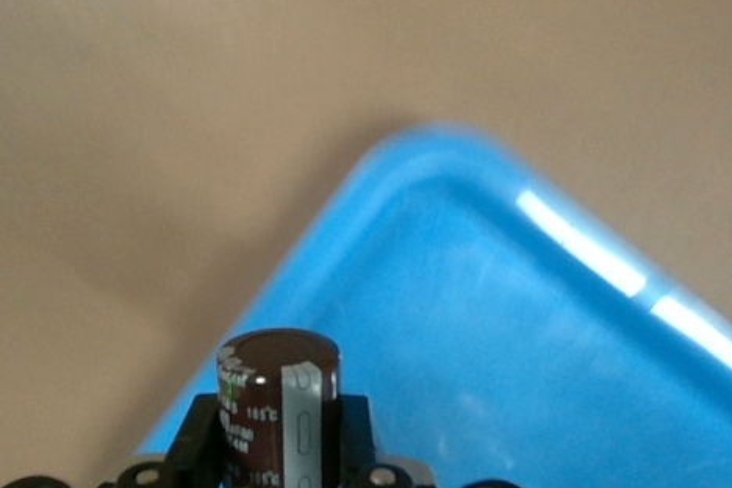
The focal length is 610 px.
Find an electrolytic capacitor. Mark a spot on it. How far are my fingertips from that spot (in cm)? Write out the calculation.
Where the fingertips would meet: at (279, 451), depth ≈ 16.4 cm
Electrolytic capacitor: at (276, 421), depth ≈ 13.3 cm
Forward = object depth − fingertip depth = 13.3 − 16.4 = -3.1 cm
Right of the fingertips ≈ 0.1 cm
Down from the fingertips ≈ -1.9 cm
Distance = √(forward² + right² + down²) = √((-3.1)² + 0.1² + (-1.9)²) = 3.6 cm
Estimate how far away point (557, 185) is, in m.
0.24
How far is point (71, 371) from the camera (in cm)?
26.0
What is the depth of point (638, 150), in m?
0.24
